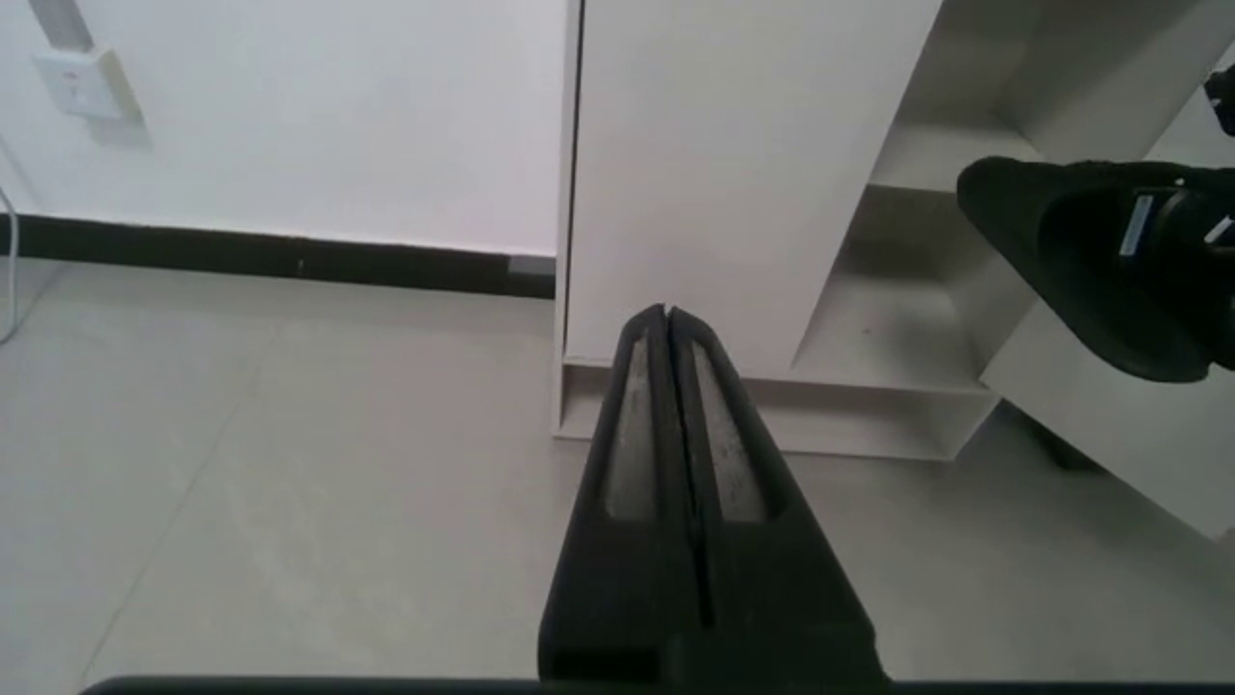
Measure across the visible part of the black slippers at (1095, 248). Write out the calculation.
Real span ≈ 9.1 cm
Edge pixels: (1092, 351), (1099, 162)
Apparent span = sqrt((1099 - 1092)^2 + (351 - 162)^2) = 189 px
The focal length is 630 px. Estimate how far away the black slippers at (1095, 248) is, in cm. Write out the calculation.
Distance from the camera = focal length * real span / apparent span = 630 * 9.1 / 189 = 30.3 cm
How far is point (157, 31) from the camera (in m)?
0.579
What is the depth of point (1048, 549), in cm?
62.5
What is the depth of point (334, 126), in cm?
63.9
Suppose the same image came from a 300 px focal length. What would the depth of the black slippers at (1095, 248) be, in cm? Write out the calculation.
Distance from the camera = focal length * real span / apparent span = 300 * 9.1 / 189 = 14.4 cm
